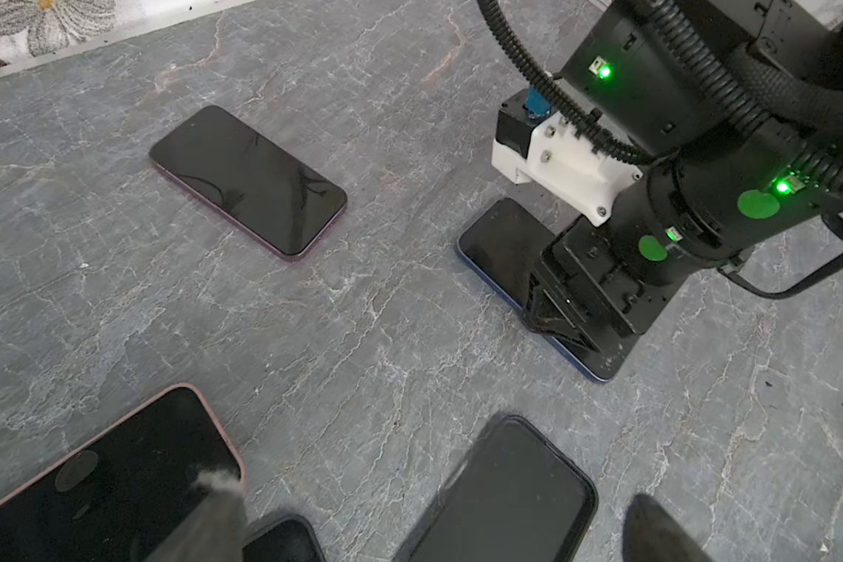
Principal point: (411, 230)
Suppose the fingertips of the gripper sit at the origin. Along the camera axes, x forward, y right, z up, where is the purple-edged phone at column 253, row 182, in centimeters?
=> (28.8, -13.5, 8.6)
